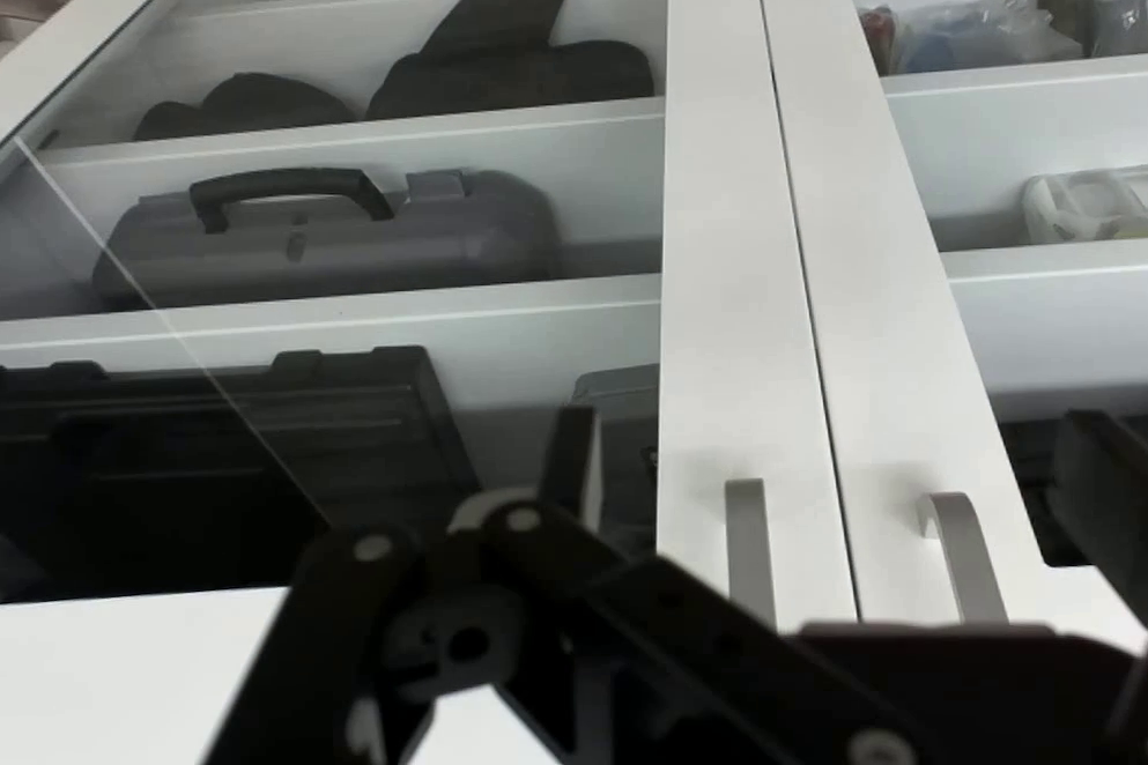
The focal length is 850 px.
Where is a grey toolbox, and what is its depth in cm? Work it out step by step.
Location: (313, 243)
Edges: (106, 247), (551, 214)
Size in pixels = √((551 − 106)² + (247 − 214)²) = 446 px
True size ≈ 33.2 cm
Distance from the camera = focal length × true size ÷ size in pixels = 850 × 33.2 ÷ 446 = 63.3 cm
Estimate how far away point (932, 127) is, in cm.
63.3
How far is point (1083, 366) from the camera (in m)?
0.51
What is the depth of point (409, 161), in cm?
64.8
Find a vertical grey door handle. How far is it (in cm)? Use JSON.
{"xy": [946, 509], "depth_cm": 28.2}
